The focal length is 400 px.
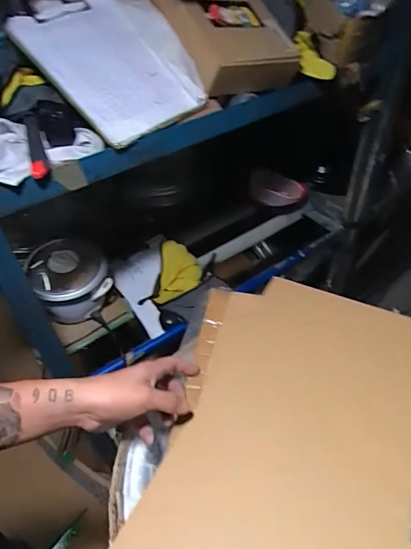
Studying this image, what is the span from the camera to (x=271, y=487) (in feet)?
1.67

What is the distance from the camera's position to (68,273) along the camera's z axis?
3.350 ft

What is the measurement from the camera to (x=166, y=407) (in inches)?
18.44

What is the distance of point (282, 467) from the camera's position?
51.6 centimetres

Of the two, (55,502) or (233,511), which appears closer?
(233,511)

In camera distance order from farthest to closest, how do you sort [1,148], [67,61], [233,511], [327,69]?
[327,69] → [67,61] → [1,148] → [233,511]

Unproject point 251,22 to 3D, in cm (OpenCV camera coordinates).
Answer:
(9.4, -51.0, 80.0)

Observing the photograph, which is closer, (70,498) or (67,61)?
(67,61)

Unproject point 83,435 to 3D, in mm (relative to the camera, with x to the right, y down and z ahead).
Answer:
(-487, 642, 1618)

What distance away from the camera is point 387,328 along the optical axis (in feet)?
1.84

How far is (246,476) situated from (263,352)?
0.537 ft

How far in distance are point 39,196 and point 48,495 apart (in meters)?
1.31

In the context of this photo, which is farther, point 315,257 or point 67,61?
point 315,257

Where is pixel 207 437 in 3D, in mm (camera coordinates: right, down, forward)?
(3, 222, 554)

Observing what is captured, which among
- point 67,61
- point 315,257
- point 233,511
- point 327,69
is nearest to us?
point 233,511

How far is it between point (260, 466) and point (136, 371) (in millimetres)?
210

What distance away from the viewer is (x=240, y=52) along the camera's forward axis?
0.86m

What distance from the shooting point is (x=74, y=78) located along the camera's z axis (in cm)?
70.0

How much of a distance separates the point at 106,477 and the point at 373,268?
1513 millimetres

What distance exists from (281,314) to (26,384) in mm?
355

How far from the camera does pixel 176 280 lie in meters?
1.16

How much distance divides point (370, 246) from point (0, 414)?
1.74 m

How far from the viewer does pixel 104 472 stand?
1.55 m
